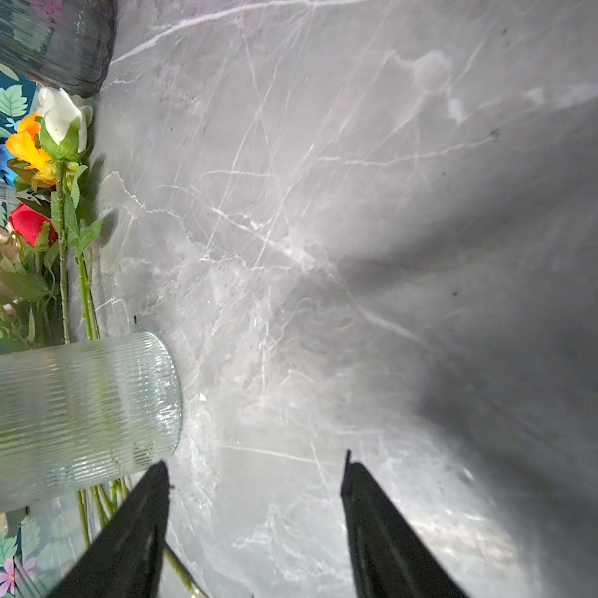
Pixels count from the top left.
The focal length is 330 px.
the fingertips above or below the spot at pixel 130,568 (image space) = above
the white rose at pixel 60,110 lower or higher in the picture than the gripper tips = higher
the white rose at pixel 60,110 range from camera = 0.307 meters
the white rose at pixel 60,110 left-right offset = 0.174 meters left
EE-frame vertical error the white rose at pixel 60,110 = 0.086 meters up
